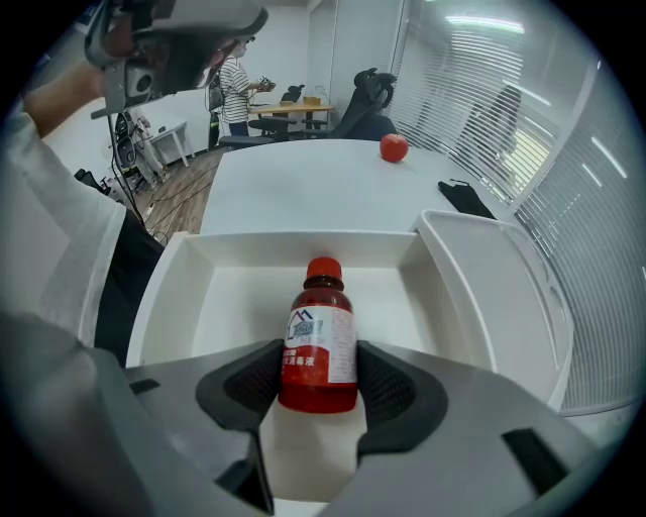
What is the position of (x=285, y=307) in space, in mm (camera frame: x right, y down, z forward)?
(-34, 40, 131)

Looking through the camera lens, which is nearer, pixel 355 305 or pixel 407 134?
pixel 355 305

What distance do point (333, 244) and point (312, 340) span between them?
76 mm

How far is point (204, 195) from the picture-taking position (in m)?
1.312

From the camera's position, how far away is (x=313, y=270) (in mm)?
118

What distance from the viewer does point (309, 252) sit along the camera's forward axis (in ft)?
0.439

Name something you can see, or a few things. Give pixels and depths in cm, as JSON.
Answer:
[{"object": "open white box", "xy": [294, 246], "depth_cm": 12.9}, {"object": "small red bottle", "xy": [319, 339], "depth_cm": 8.0}]

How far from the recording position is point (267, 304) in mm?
132

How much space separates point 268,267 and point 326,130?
3.573ft

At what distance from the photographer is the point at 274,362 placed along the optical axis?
80 mm

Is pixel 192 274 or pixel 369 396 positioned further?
pixel 192 274

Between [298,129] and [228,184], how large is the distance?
2557mm

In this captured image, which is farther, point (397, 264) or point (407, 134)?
point (407, 134)

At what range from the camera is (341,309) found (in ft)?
0.307

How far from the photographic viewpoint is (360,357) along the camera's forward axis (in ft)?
0.275

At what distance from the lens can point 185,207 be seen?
1.210 m

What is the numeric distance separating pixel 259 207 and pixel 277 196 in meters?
0.036

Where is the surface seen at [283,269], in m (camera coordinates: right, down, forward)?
(-0.040, 0.007, 0.150)
